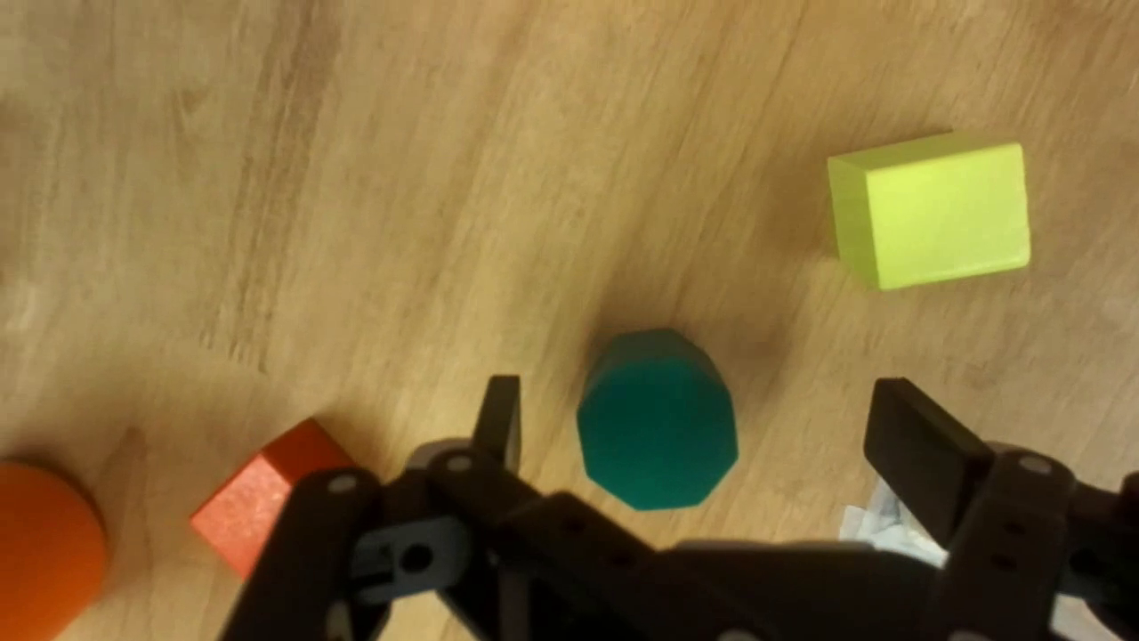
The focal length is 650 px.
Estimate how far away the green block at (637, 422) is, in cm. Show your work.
True size ≈ 3.6 cm
Endpoints: (577, 430), (733, 410)
Size in pixels = sqrt((733 - 577)^2 + (430 - 410)^2) = 157 px
Depth = focal length * true size / size in pixels = 650 * 3.6 / 157 = 14.9 cm
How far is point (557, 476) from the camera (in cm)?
19.8
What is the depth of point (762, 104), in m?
0.17
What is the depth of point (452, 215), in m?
0.19
